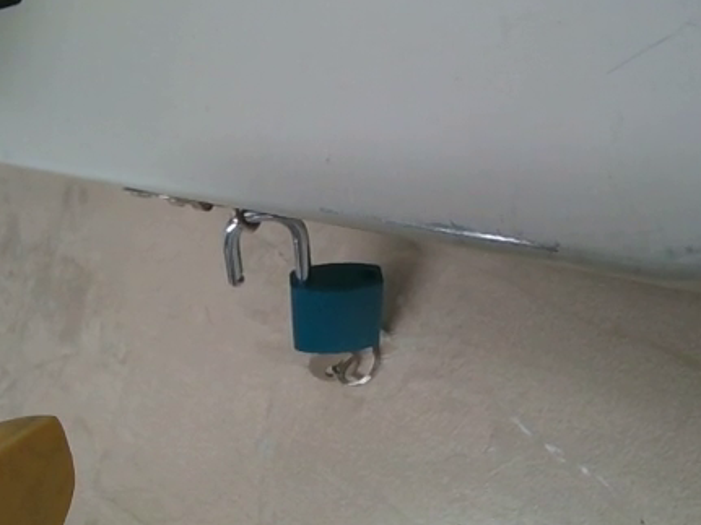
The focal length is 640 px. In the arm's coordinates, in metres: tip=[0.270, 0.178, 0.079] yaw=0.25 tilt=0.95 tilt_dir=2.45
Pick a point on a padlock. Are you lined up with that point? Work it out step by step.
Padlock: at (337, 298)
Spot straight below the gripper: (582, 424)
Error right in the picture ≈ -0.053 m
Error up in the picture ≈ 0.030 m
Picture right, in the arm's axes = (cos(yaw), sin(yaw)) = (cos(0.25), sin(0.25)) = (0.969, 0.247)
Picture up, in the arm's axes = (-sin(yaw), cos(yaw)) = (-0.247, 0.969)
Move = error right × picture right + error up × picture up = -0.053 × (0.969, 0.247) + 0.030 × (-0.247, 0.969) = (-0.059, 0.016) m
New position = tip + move = (0.270, 0.178) + (-0.059, 0.016) = (0.211, 0.194) m
Distance to move = √((-0.059)² + 0.016²) = 0.061 m
Lined up (within 0.02 m)? 0.061 ≥ 0.02, so no
